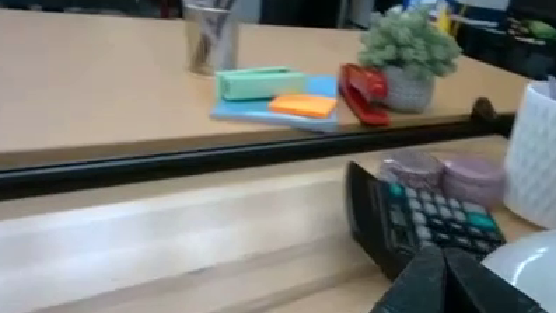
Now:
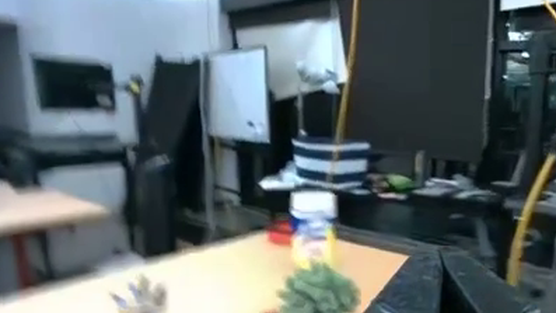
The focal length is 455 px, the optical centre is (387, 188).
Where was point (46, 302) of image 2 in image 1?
[146, 25]
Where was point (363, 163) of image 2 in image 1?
[505, 1]
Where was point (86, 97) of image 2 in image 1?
out of view
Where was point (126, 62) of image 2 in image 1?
out of view
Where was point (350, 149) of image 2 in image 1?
out of view
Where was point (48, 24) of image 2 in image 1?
out of view
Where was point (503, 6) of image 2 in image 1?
out of view
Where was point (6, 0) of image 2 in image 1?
out of view
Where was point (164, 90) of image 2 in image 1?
out of view
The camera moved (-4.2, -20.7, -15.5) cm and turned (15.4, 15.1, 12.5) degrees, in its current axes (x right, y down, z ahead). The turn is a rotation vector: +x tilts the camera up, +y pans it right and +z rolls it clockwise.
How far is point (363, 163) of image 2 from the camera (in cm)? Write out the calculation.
In image 1: (505, 1)
Lens distortion: small
With the camera's turn undone = (505, 1) rotated by (-15.4, -15.1, -12.5) degrees = (353, 128)
Shift in y = 128 - 163 = -35 px
Pixels from centre = 128 - 188 = -60 px
Depth = (focal length * move down - pixels from centre * move ahead) / shift = (455 * (-20.7) - (-60) * (-15.5)) / (-35) = (-9418.5 - 930) / (-35) = -10348.5 / (-35) = 295.7 cm
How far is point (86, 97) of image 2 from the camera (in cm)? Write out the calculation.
In image 1: out of view, so can't triangulate
Depth ~ 303.0 cm
